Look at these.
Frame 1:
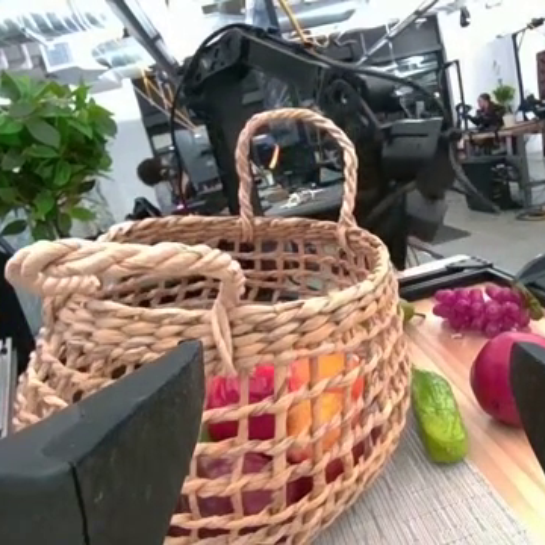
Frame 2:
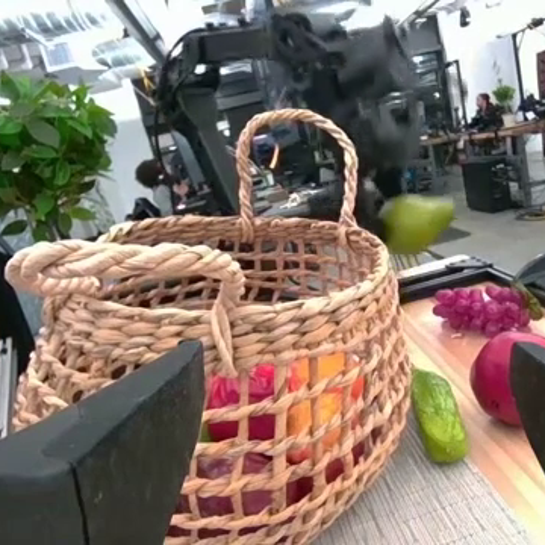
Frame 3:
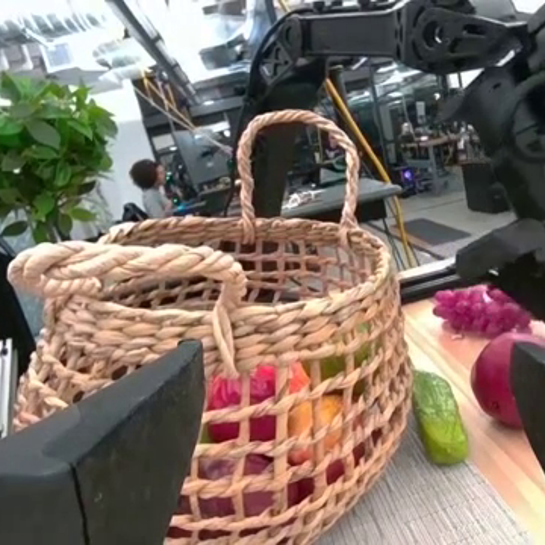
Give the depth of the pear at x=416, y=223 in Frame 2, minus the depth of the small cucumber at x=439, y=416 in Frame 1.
0.151 m.
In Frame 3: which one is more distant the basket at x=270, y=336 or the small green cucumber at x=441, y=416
The small green cucumber.
